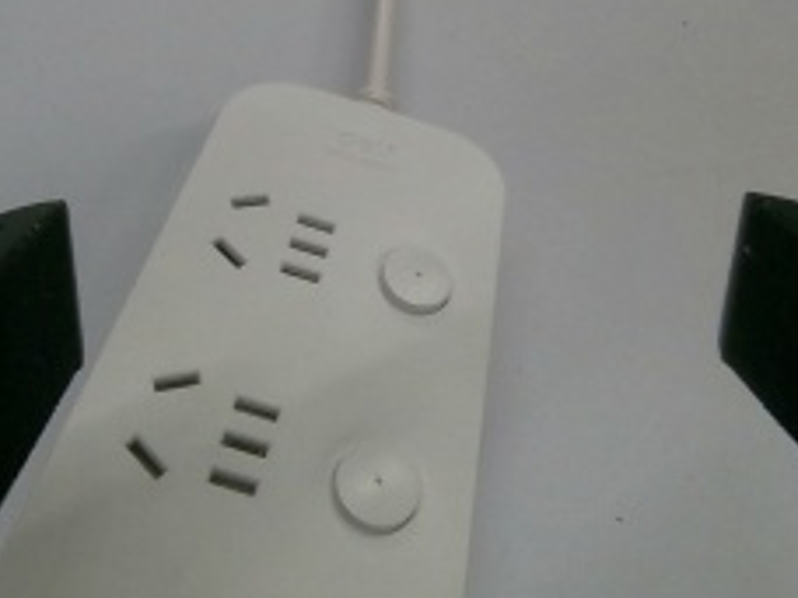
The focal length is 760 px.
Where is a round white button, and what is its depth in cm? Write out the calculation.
Position in the image: (411, 271)
Edges: (383, 281), (449, 281)
Size in pixels = 449 − 383 = 66 px
Real size ≈ 1.4 cm
Depth = focal length × real size / size in pixels = 760 × 1.4 / 66 = 16.1 cm
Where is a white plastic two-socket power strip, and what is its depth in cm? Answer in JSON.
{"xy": [257, 484], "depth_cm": 11.9}
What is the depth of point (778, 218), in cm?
8.8
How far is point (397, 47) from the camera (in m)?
0.248
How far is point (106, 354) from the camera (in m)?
0.128
